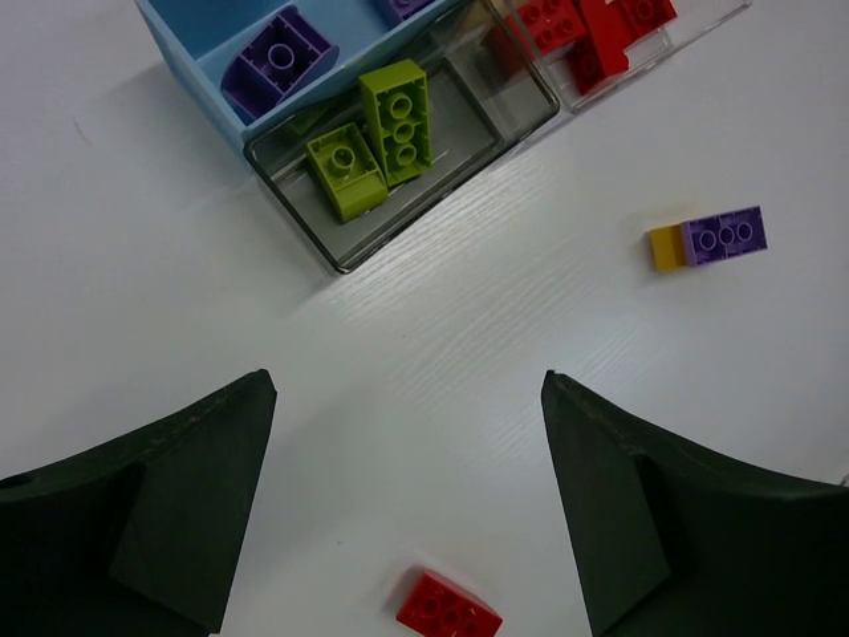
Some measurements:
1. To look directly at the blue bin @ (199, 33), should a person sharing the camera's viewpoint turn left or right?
left
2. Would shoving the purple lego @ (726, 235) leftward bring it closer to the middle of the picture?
yes
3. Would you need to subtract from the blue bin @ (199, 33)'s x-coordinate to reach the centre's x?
no
